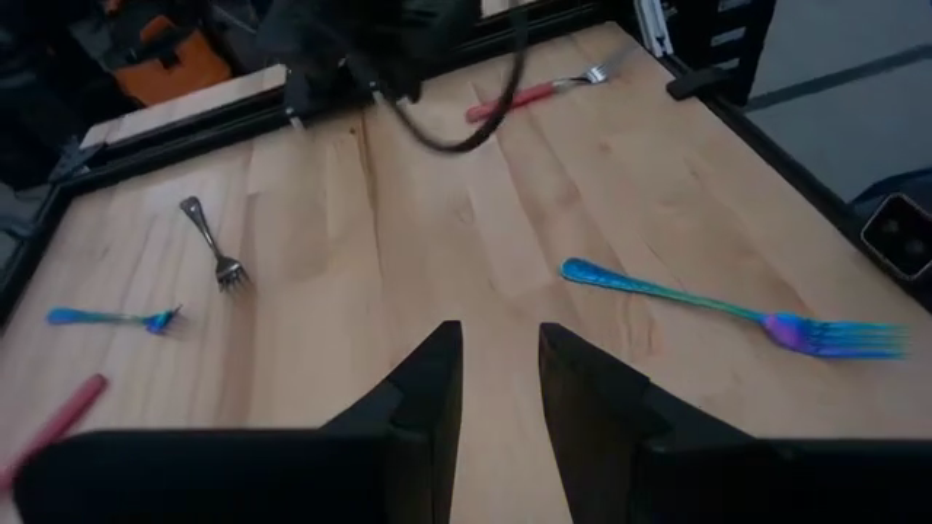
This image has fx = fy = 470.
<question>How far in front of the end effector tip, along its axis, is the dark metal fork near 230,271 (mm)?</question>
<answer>311 mm more.</answer>
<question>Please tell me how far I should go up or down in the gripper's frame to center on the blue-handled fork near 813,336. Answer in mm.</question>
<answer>You'd move 83 mm down.</answer>
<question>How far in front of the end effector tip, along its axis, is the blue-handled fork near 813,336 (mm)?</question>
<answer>158 mm more.</answer>
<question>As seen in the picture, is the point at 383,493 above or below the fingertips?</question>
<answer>In the picture, the point at 383,493 is below the fingertips.</answer>
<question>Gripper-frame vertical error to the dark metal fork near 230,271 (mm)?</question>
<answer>It's 98 mm down.</answer>
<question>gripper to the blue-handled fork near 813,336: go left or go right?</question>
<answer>From what I can see, right.</answer>
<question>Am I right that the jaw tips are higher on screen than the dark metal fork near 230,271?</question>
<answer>No.</answer>
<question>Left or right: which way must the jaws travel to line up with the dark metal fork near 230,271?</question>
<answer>Looks like left.</answer>
